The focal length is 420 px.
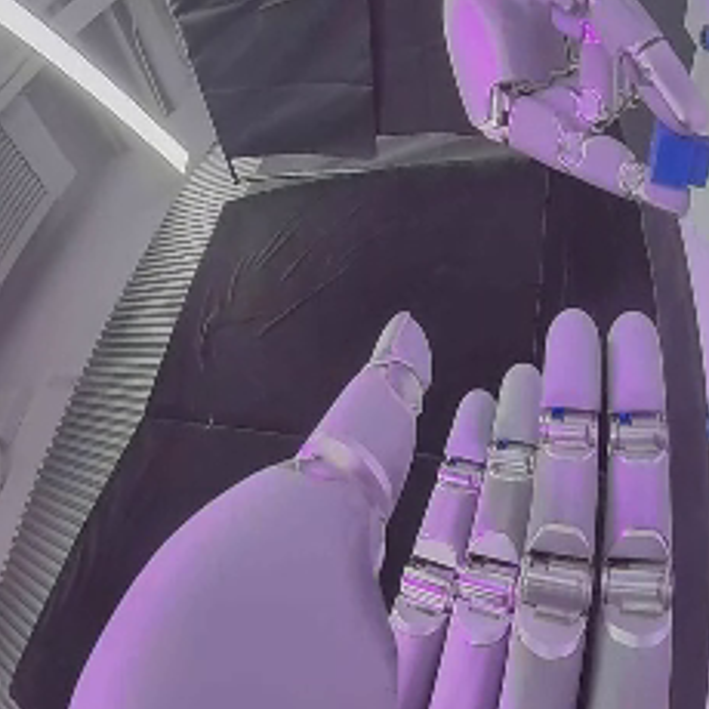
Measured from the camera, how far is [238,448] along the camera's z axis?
3.165 ft

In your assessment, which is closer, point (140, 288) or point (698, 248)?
point (698, 248)

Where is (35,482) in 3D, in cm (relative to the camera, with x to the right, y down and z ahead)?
(-123.9, 32.3, 129.8)

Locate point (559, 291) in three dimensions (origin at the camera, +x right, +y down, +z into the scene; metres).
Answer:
(0.441, -0.127, 0.860)

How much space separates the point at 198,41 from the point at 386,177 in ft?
2.388

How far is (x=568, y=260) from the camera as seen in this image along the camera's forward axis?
0.893 metres

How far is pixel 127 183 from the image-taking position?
6.916 feet

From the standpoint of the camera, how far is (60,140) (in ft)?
6.276

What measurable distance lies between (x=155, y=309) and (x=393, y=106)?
3.273ft

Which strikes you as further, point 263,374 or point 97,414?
point 97,414

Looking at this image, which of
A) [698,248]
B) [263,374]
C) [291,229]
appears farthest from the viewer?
[291,229]

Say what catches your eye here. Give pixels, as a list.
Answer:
- small blue block (679, 158)

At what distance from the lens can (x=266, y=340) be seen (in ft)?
3.641

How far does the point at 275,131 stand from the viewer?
1380 millimetres

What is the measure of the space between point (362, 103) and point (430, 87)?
0.208m

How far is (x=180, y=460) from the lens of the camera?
100.9 cm

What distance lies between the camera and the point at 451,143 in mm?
1278

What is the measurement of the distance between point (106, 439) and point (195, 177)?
3.728 ft
